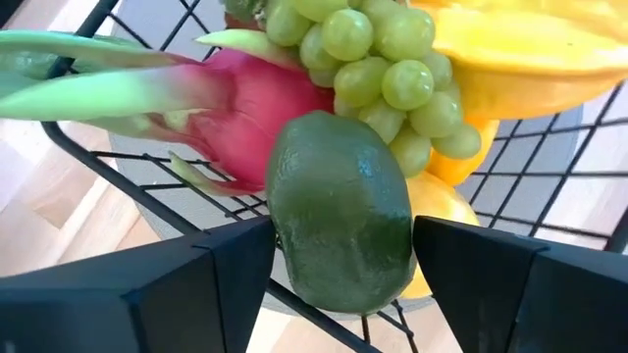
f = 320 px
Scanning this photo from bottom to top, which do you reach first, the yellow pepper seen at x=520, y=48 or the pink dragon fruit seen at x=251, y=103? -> the pink dragon fruit
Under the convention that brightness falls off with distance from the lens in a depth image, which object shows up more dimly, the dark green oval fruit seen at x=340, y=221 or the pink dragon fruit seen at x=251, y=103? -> the pink dragon fruit
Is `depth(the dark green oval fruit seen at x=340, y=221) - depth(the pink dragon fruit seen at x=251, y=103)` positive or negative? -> negative
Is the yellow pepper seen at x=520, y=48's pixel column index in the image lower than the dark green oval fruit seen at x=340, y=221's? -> no
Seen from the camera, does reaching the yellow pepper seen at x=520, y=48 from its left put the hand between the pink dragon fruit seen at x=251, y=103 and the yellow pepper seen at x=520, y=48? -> yes
